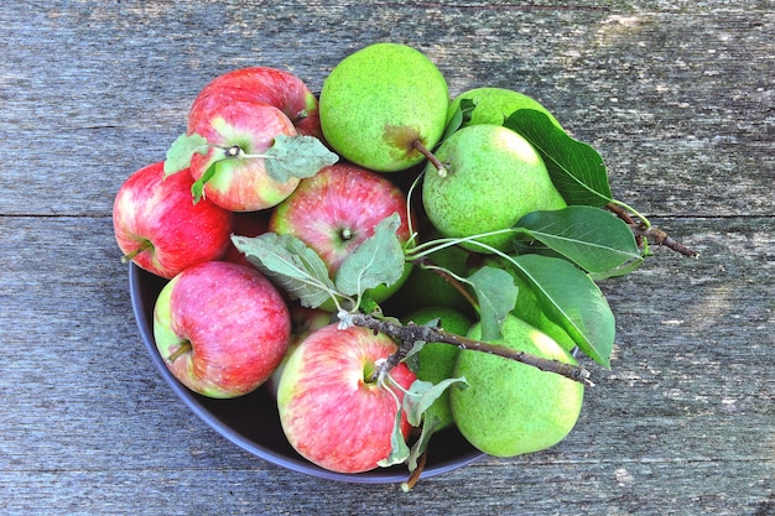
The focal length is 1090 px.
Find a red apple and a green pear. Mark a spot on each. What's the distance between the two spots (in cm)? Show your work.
Red apple: pixel (341, 399), depth ~ 55.0 cm
Green pear: pixel (485, 184), depth ~ 56.8 cm
Offset across the image ~ 13.2 cm
Depth offset = 56.8 - 55.0 = 1.8 cm
Total distance = sqrt(offset across the image**2 + depth offset**2) = sqrt(13.2**2 + 1.8**2) = 13.3 cm
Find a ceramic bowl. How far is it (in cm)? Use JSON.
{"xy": [263, 412], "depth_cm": 62.2}
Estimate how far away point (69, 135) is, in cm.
70.4
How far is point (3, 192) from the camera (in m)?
0.69
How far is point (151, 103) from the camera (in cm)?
70.8
